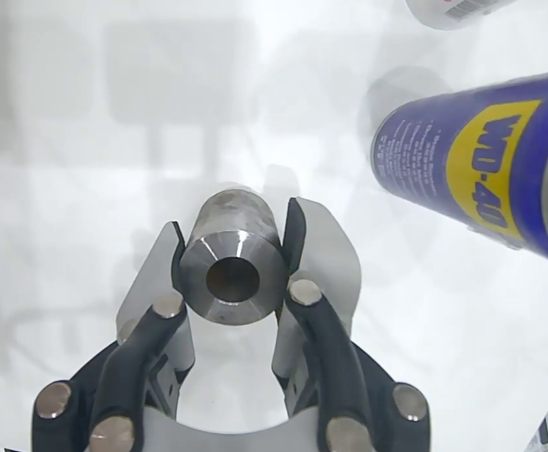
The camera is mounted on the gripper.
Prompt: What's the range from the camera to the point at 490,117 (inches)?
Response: It's roughly 3.3 inches from the lens.

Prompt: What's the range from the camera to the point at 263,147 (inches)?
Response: It's roughly 5.8 inches from the lens.

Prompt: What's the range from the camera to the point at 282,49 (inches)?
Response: It's roughly 5.3 inches from the lens.

